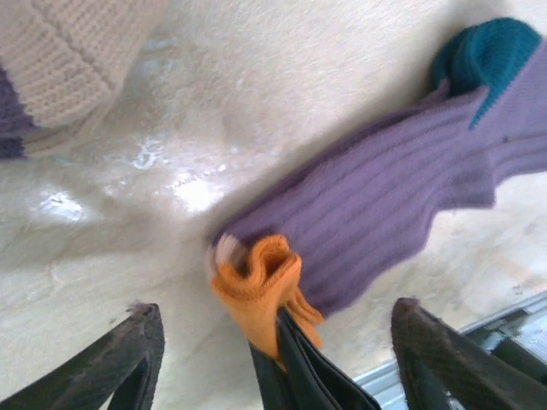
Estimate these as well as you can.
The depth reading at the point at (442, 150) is 0.160 m.
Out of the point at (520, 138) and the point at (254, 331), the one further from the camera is the point at (520, 138).
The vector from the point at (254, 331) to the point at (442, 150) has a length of 0.121 m.
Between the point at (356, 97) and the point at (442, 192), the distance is 0.085 m.
